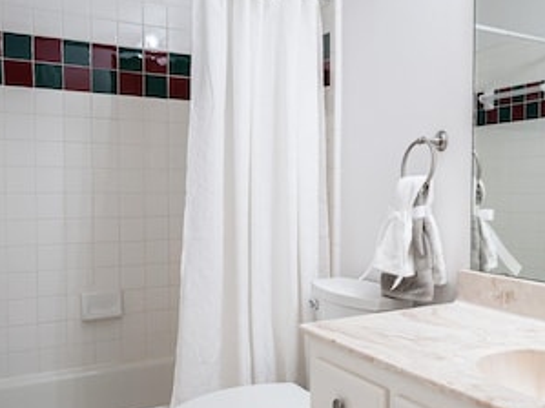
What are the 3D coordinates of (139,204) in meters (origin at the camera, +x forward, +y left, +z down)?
(2.80, 0.59, 0.00)

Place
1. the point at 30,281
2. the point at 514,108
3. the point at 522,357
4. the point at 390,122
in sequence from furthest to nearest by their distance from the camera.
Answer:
the point at 30,281 → the point at 390,122 → the point at 514,108 → the point at 522,357

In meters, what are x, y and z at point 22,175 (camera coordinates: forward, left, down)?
(2.62, 1.02, -0.12)

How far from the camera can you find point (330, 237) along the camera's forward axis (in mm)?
2247

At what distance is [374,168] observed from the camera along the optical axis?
2056mm

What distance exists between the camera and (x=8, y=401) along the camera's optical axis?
2562 mm

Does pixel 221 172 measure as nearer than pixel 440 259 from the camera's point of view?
No

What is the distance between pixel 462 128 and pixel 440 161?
133 millimetres

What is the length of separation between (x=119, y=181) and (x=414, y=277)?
1.62m

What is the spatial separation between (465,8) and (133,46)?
166 cm

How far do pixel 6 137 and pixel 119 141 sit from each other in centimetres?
43

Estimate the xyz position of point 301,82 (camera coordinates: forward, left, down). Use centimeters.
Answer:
(211, -12, -44)

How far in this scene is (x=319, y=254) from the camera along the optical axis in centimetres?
219

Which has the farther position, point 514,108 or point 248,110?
point 248,110

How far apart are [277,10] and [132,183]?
3.70ft

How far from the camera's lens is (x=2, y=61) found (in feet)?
8.50

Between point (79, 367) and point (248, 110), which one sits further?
point (79, 367)

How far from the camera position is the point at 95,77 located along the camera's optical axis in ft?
8.93

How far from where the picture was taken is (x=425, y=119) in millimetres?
1801

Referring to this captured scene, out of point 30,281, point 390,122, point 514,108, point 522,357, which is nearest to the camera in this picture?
point 522,357

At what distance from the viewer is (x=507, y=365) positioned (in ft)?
3.76

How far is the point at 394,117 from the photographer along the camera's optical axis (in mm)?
1944

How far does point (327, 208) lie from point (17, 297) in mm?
1371
